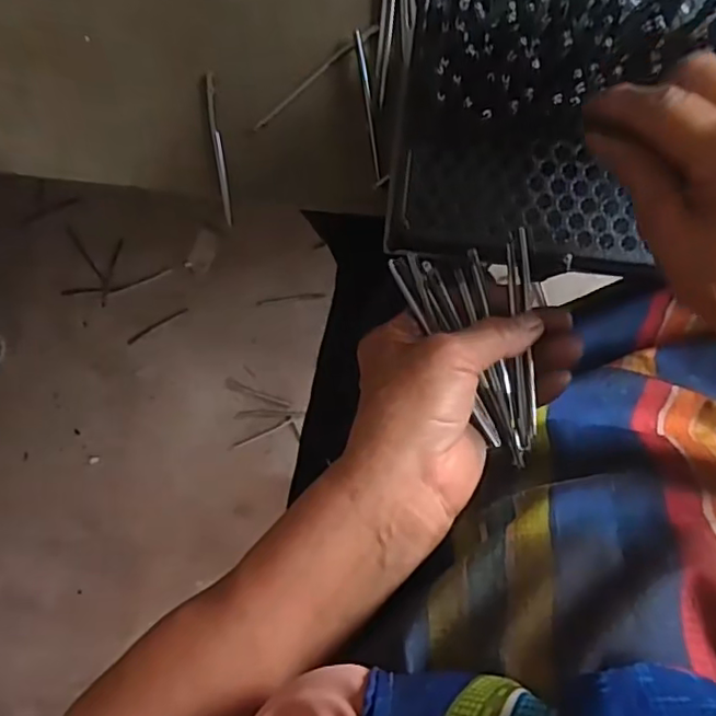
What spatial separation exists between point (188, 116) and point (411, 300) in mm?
233

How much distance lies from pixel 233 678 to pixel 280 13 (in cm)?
40.5

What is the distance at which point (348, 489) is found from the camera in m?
0.273

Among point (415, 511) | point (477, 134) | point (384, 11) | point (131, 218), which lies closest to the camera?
point (415, 511)

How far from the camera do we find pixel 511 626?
250 mm

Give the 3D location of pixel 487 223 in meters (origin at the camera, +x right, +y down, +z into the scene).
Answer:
(0.071, -0.073, 0.356)

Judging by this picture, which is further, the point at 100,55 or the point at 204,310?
the point at 204,310

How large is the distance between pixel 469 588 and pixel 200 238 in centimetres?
79.7

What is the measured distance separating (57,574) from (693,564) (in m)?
0.976

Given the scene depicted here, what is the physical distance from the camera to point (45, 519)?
987 millimetres

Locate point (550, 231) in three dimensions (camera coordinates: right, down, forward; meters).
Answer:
(0.104, -0.069, 0.353)

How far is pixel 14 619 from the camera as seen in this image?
0.989 metres

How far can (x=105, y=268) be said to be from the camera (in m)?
0.977

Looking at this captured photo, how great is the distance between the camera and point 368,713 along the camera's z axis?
20.8 cm

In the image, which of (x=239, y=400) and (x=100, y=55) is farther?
(x=239, y=400)

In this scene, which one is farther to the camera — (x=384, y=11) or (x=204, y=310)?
(x=204, y=310)

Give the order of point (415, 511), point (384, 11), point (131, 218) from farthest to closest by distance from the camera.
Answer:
point (131, 218) > point (384, 11) > point (415, 511)

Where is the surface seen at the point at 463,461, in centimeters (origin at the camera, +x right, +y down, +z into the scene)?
(4.7, 4.6, 29.2)

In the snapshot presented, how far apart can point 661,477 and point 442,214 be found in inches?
6.84

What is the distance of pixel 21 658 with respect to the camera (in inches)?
38.77

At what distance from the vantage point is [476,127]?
34.6 cm

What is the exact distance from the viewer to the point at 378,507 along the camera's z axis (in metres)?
0.273

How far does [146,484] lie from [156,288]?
293 mm
